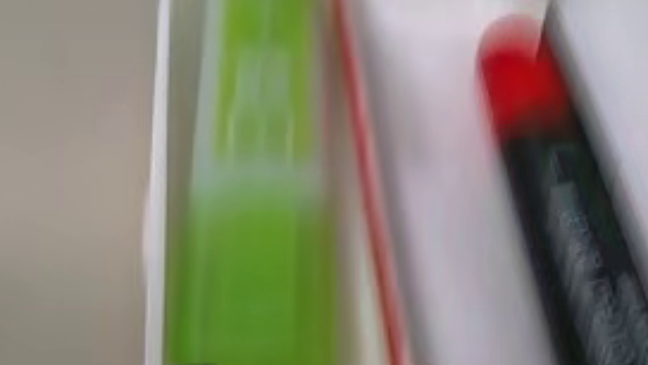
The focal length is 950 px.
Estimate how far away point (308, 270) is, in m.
0.16
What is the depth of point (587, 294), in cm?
16.7
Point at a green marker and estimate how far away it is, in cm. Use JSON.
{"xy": [253, 289], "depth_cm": 15.9}
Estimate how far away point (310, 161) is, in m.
0.18
